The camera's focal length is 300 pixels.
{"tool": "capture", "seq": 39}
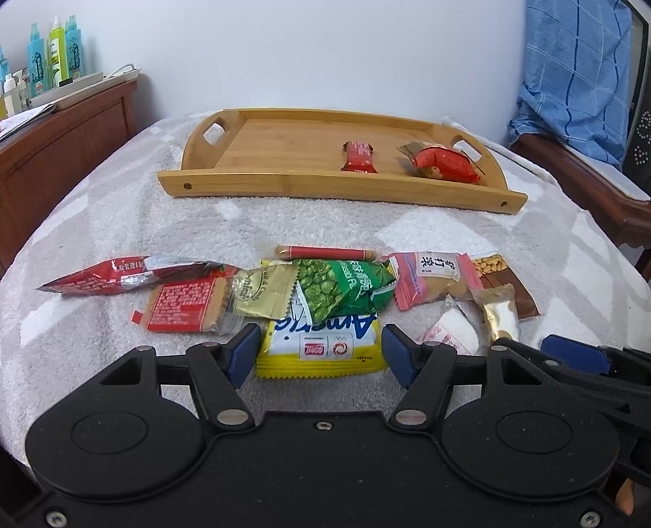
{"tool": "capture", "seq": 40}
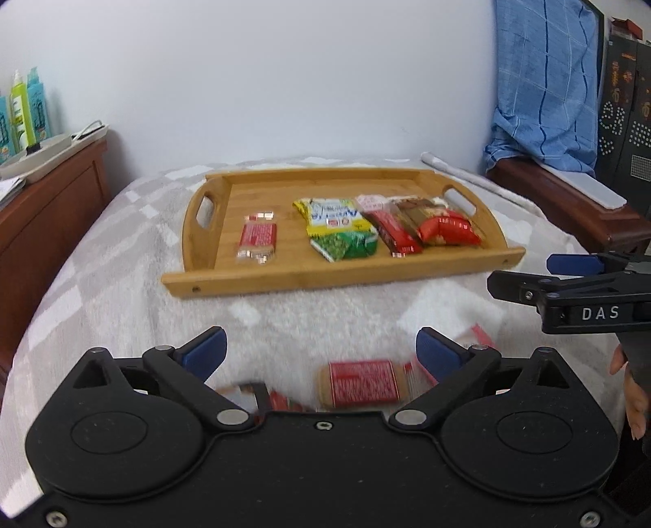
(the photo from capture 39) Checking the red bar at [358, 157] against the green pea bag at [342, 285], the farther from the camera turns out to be the red bar.
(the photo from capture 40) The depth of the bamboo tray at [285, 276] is 257 millimetres.
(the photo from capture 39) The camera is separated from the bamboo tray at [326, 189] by 269 millimetres.
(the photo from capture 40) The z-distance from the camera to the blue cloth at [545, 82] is 542 millimetres.
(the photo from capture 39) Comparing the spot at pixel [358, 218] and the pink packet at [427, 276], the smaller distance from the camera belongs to the pink packet at [427, 276].
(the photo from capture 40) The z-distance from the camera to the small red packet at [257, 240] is 309 millimetres.
